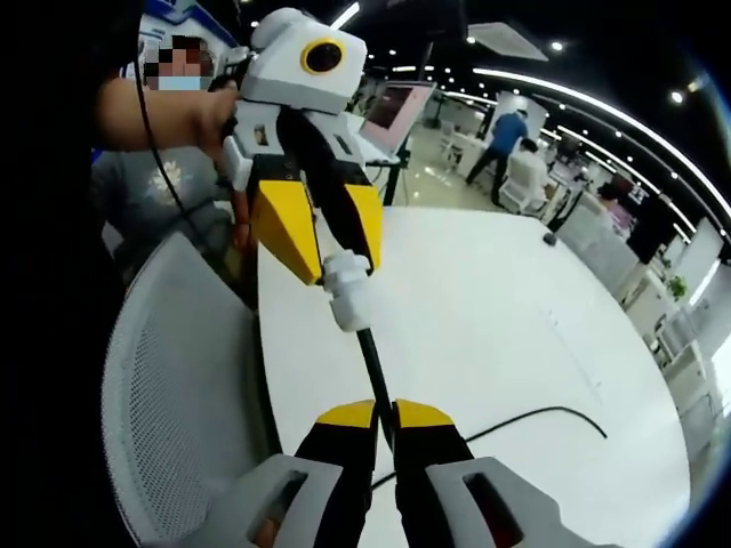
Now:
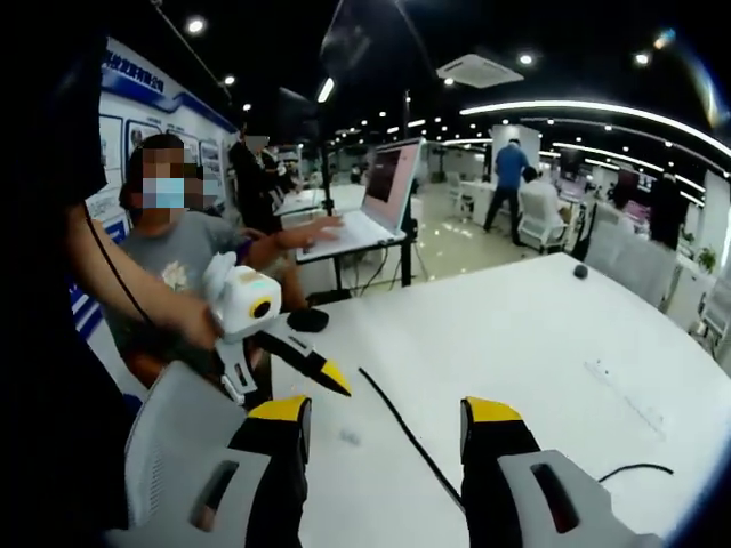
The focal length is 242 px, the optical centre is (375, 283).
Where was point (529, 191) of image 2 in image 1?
[520, 159]
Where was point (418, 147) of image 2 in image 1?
[430, 90]
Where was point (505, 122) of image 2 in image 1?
[516, 92]
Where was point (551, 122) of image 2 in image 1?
[562, 107]
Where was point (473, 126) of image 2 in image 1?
[482, 85]
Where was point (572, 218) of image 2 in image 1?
[555, 197]
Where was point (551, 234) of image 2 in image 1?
[530, 204]
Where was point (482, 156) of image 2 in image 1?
[482, 115]
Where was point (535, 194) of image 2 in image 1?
[525, 164]
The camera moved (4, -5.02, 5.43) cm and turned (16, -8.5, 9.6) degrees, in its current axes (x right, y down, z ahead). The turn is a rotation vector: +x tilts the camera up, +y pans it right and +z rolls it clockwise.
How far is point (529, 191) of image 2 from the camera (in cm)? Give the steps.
Same point in image 1: (520, 159)
Lens distortion: too large to triangulate
Depth ≈ 206.0 cm
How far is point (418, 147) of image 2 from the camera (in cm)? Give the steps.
Same point in image 1: (430, 90)
Lens distortion: too large to triangulate
Depth ≈ 48.5 cm
